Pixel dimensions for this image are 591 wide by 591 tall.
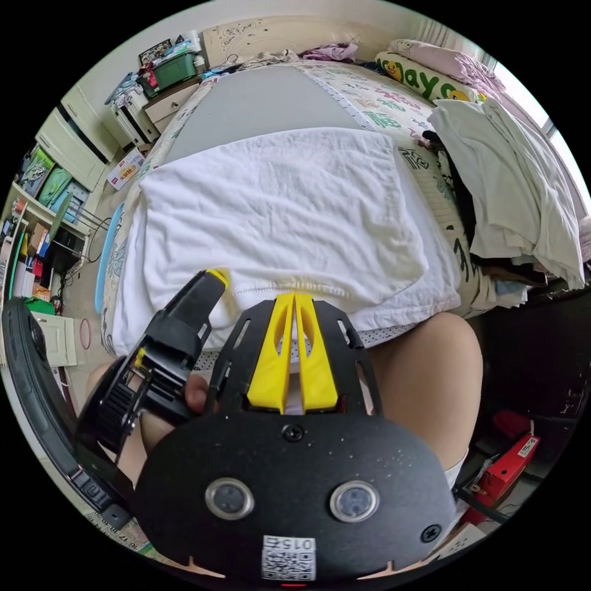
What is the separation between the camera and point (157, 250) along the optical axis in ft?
0.673

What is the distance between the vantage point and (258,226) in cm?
21.1

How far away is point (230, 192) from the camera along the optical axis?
8.70 inches

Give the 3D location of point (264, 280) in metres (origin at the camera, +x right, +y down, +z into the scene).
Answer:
(-0.034, -0.020, 0.197)

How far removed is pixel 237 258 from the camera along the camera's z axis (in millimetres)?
203

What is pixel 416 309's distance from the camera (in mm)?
204

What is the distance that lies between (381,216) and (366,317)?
13.5 centimetres

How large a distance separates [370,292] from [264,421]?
0.565 feet

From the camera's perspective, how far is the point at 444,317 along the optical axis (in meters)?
0.200

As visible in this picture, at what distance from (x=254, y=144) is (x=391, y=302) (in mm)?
348

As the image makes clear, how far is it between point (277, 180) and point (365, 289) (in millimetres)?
200

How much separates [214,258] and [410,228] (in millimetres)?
253

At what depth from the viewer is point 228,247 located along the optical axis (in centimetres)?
20.5

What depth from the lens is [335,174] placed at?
22.0 cm

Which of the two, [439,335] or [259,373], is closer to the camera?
[259,373]

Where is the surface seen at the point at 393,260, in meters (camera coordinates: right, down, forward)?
(0.119, -0.045, 0.187)

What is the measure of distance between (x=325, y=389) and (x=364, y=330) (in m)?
0.161

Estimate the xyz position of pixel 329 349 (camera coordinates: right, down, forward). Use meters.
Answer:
(0.016, 0.024, 0.077)

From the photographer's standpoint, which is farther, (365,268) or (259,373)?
(365,268)

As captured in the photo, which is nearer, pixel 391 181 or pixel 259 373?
pixel 259 373

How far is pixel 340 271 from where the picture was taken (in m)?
0.199
